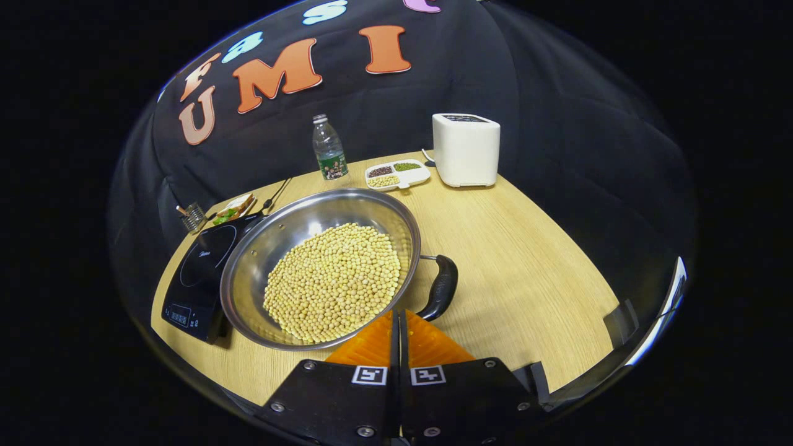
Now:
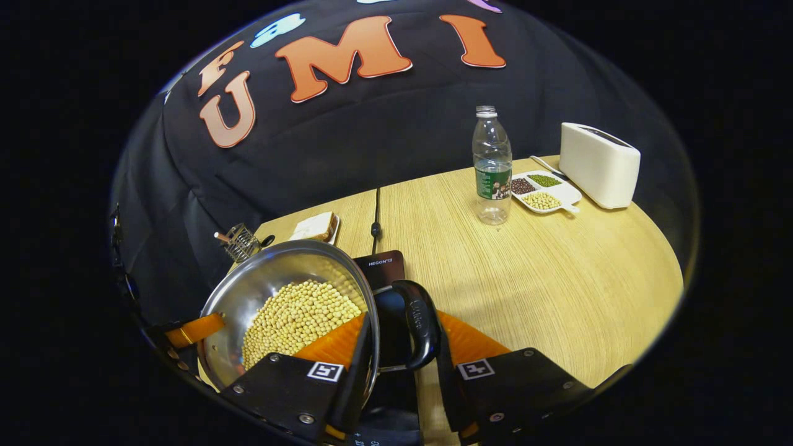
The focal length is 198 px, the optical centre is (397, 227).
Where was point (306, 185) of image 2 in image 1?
[244, 175]
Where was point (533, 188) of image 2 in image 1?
[388, 173]
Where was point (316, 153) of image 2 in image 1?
[251, 151]
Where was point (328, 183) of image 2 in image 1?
[258, 173]
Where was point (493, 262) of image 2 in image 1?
hidden
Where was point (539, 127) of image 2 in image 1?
hidden
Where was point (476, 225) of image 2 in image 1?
hidden
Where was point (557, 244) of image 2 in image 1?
hidden
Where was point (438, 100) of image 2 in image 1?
[341, 106]
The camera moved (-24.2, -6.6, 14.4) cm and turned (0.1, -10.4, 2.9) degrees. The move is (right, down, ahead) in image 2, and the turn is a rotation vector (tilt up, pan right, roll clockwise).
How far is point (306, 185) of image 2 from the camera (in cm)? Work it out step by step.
Same point in image 1: (244, 175)
Lens distortion: too large to triangulate
Depth by eye ~ 59.9 cm
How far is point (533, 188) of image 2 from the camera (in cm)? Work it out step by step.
Same point in image 1: (388, 173)
Lens distortion: too large to triangulate
Depth by eye ~ 35.9 cm
